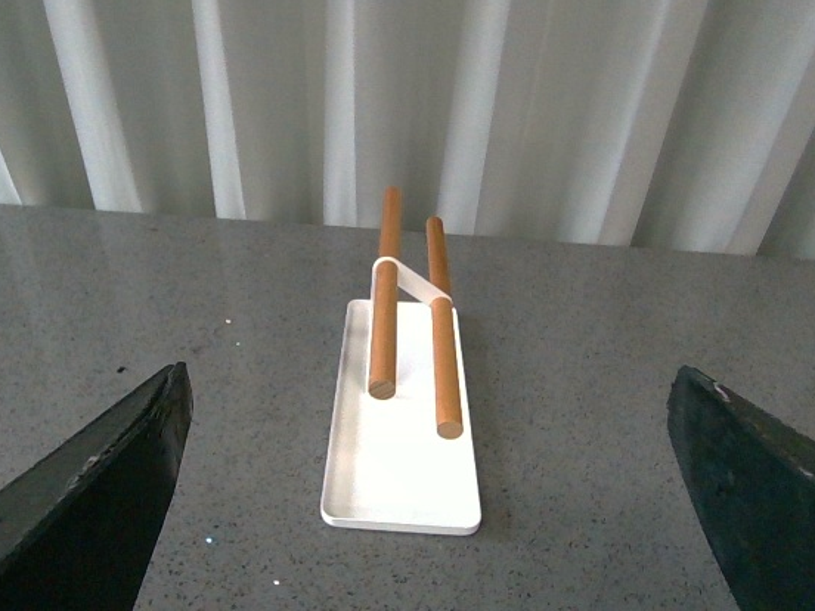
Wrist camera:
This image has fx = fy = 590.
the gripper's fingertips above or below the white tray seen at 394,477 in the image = above
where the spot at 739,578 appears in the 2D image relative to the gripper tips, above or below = below
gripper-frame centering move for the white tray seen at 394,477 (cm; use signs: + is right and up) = (0.9, -27.2)
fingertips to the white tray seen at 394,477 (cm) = 34.4
